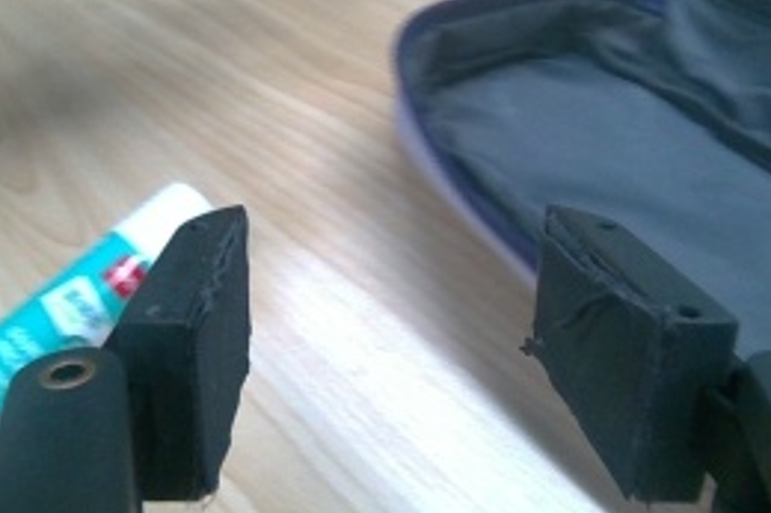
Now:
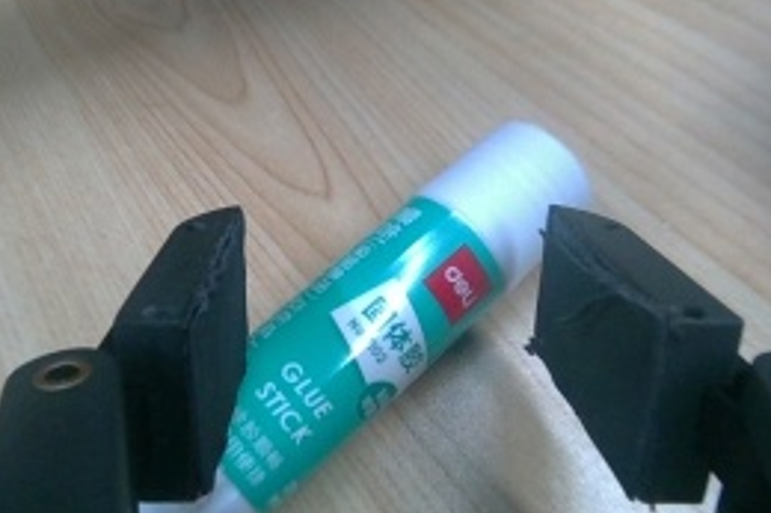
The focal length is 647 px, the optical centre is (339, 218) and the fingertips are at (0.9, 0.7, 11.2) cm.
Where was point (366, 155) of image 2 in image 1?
[110, 216]
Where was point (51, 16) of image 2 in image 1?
out of view
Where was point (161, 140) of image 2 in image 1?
out of view
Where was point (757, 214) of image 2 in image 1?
[351, 229]
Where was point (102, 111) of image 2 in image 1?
out of view
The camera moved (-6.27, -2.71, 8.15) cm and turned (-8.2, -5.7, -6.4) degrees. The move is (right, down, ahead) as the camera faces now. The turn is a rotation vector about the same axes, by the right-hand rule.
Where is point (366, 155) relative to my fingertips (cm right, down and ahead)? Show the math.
Same point in image 1: (110, 216)
Lens distortion: small
With the camera's turn undone = (110, 216) rotated by (8.2, 5.7, 6.4) degrees = (184, 103)
Disparity in x = 184 − 366 = -182 px
Pixels from centre = 184 − 339 = -155 px
Depth = (focal length × move right − pixels from centre × move ahead) ÷ disparity = (647 × (-6.27) − (-155) × 8.15) ÷ (-182) = (-4056.69 − (-1263.25)) ÷ (-182) = -2793.44 ÷ (-182) = 15.3 cm
Right of the camera = (x − centre x) × depth ÷ focal length = (366 − 339) × 15.3 ÷ 647 = 0.6 cm
Down from the camera = (y − centre y) × depth ÷ focal length = (155 − 218) × 15.3 ÷ 647 = -1.5 cm
Offset = (right, down, depth) − fingertips = (0.6, -1.5, 15.3) − (0.9, 0.7, 11.2) = (-0.3, -2.2, 4.1) cm
Between the fingers? no
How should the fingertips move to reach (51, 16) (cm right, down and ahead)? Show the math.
Same point in image 1: out of view, so can't triangulate
Depth by eye ≈ 19.5 cm
Right of the camera = (x − centre x) × depth ÷ focal length = (51 − 339) × 19.5 ÷ 647 = -8.7 cm
Down from the camera = (y − centre y) × depth ÷ focal length = (16 − 218) × 19.5 ÷ 647 = -6.1 cm
Offset = (right, down, depth) − fingertips = (-8.7, -6.1, 19.5) − (0.9, 0.7, 11.2) = (-9.6, -6.8, 8.3) cm
Between the fingers? no
